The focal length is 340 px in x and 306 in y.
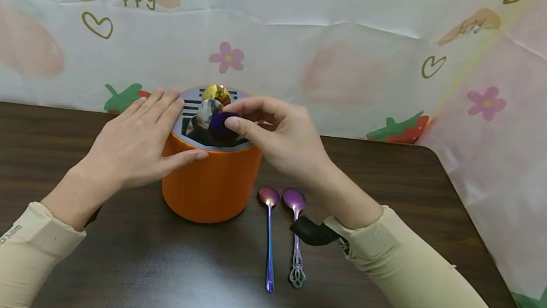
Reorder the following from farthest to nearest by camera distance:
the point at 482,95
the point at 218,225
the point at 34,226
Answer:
the point at 482,95 → the point at 218,225 → the point at 34,226

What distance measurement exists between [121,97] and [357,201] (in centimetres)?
53.9

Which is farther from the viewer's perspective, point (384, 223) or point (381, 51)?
point (381, 51)

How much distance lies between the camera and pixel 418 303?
365mm

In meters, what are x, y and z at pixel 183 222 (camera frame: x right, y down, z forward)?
(-0.154, 0.131, 0.568)

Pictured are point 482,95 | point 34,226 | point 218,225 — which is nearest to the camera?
point 34,226

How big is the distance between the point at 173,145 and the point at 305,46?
325 millimetres

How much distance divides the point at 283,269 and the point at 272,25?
1.426 ft

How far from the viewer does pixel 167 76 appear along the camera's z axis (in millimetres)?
651

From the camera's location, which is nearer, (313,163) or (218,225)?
(313,163)

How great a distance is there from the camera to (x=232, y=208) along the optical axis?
0.55m

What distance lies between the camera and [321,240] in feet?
1.33

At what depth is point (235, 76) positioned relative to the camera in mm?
663

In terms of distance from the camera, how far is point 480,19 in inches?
25.61

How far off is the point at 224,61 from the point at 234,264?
40.9cm

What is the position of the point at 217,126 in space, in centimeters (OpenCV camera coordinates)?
(-6.7, -3.6, 39.9)

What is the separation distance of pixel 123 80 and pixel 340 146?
49.8 cm

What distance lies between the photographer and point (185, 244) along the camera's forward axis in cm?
54.5

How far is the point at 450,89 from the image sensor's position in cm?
76.4

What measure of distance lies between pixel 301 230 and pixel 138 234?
278mm

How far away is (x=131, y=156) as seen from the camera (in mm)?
371

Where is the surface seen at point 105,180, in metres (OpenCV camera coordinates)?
(-0.184, 0.033, 0.352)
